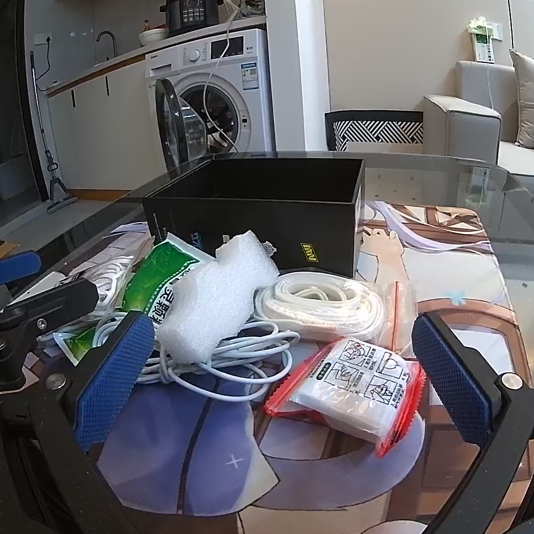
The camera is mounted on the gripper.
### Poking the foam block located at 213,301 so it drifts toward the red-edged packet located at 355,386: right or left side, as the camera sees it?
left

### Moving a pointer rightward across the image, is the red-edged packet located at 355,386 reached after the foam block located at 213,301?
yes

